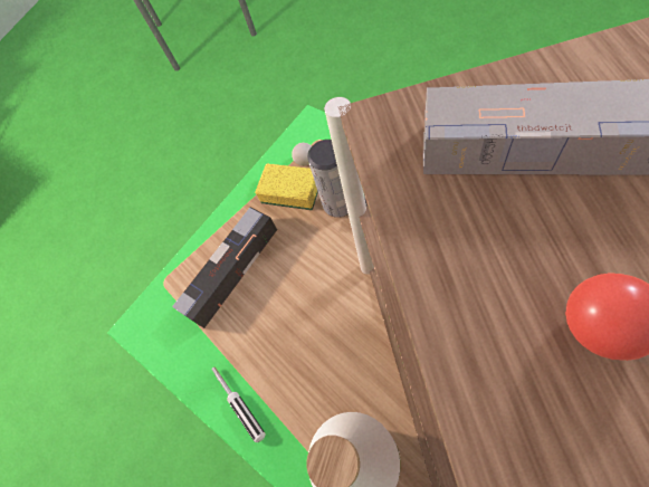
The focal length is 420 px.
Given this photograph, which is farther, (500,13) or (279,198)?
(500,13)

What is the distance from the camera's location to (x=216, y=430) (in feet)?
1.821

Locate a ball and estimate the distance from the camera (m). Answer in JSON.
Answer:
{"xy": [618, 316], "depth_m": 0.193}

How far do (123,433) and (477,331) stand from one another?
1235 millimetres

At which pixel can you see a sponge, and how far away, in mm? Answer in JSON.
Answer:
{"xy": [287, 187], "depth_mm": 672}

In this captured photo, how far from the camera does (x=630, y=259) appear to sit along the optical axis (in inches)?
9.57

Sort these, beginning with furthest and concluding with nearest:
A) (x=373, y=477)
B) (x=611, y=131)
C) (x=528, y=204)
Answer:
(x=373, y=477)
(x=528, y=204)
(x=611, y=131)

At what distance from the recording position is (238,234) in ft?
2.092

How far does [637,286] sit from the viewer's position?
0.197 m

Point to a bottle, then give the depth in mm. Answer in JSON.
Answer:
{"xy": [343, 461], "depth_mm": 244}

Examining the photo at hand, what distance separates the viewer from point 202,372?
594 mm

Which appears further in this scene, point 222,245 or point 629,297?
point 222,245

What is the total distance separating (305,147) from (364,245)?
0.806 ft

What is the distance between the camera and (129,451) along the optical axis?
114.7cm

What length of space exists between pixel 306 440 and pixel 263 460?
0.060 metres

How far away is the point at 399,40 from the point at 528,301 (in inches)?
67.35

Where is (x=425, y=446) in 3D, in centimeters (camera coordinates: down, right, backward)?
(23.9, 11.8, -49.7)

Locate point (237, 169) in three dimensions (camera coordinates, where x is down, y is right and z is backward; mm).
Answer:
(-276, -324, -1538)

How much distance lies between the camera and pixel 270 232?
66.4cm

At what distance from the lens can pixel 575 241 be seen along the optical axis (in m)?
0.253

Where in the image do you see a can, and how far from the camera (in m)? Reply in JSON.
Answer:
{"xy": [327, 178], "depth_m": 0.572}
